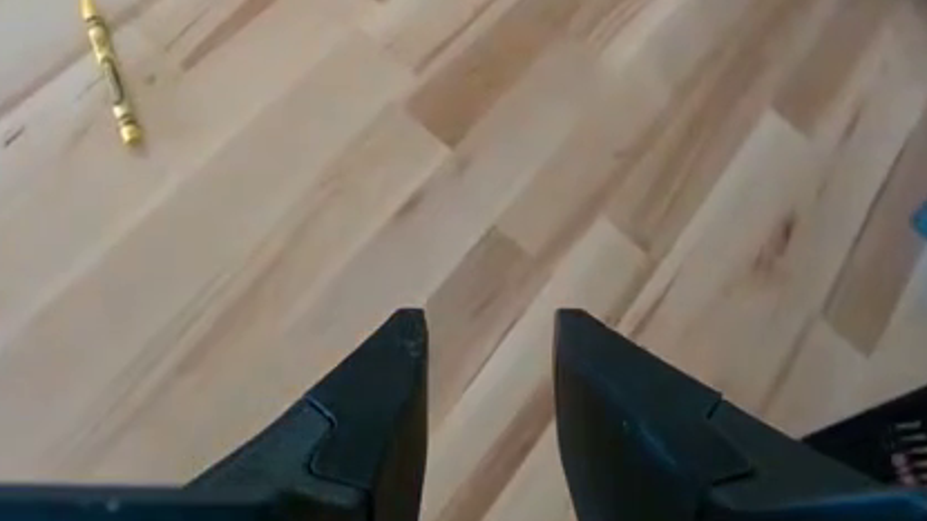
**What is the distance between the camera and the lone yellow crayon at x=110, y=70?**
It's 37.9 centimetres away.

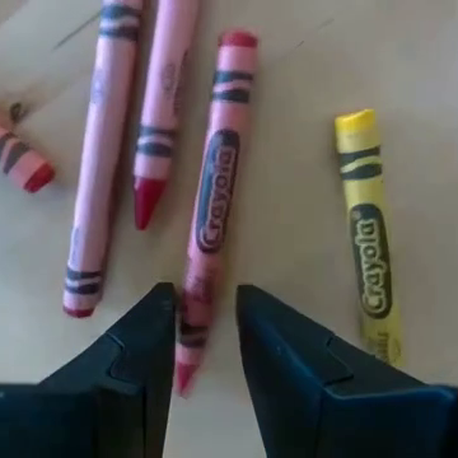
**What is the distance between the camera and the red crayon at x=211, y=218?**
It's 9.8 centimetres away.

